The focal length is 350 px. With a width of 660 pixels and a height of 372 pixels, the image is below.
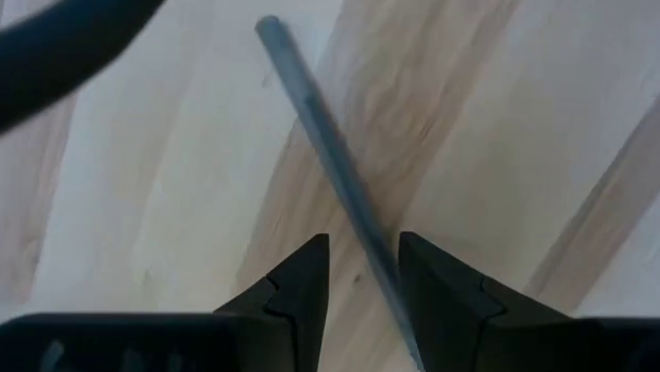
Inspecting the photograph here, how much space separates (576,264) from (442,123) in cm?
6.0

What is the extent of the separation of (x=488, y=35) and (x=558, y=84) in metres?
0.02

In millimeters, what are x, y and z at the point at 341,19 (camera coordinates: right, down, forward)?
(4, -52, 108)

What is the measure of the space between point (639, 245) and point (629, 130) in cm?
3.4

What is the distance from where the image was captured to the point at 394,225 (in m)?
0.12

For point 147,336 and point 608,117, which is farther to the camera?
point 608,117

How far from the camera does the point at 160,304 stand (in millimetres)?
147

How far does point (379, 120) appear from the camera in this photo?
4.36 inches

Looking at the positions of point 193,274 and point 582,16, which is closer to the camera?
point 582,16

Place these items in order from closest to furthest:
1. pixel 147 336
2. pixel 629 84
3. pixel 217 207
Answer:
pixel 147 336 < pixel 629 84 < pixel 217 207

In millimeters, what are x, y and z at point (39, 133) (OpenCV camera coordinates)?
(-124, -22, 147)

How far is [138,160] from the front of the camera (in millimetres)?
137

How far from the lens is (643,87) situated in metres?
0.09

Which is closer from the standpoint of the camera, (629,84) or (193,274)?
(629,84)

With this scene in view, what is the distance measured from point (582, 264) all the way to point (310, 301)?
0.09m

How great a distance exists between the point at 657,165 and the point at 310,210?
0.10 metres

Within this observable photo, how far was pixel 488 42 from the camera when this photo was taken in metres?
0.10

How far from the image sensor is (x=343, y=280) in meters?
0.12

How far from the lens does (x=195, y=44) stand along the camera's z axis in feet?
0.40

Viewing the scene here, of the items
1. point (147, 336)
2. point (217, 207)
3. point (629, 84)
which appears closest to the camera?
point (147, 336)

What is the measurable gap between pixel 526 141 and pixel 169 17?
0.13 metres

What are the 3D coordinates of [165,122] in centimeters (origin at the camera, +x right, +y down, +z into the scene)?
(-6.2, -2.4, 13.1)

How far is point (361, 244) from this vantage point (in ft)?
0.39
